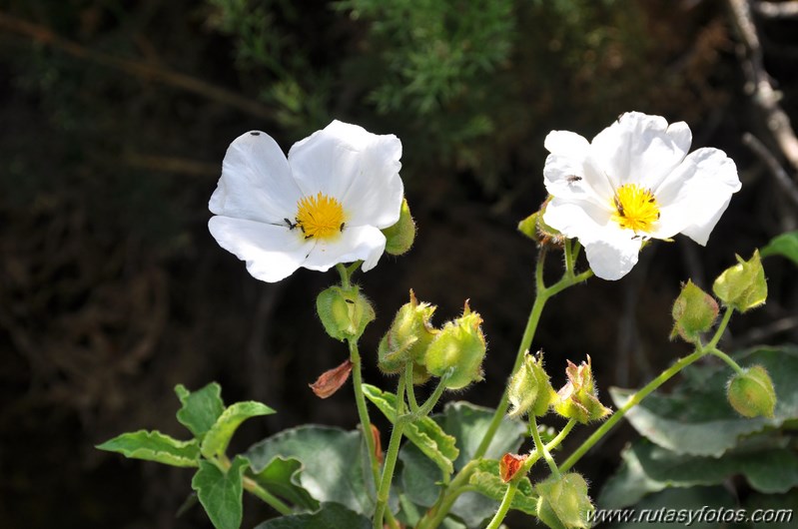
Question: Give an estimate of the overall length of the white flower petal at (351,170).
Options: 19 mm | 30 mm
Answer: 30 mm

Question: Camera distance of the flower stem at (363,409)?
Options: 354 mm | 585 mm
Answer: 354 mm

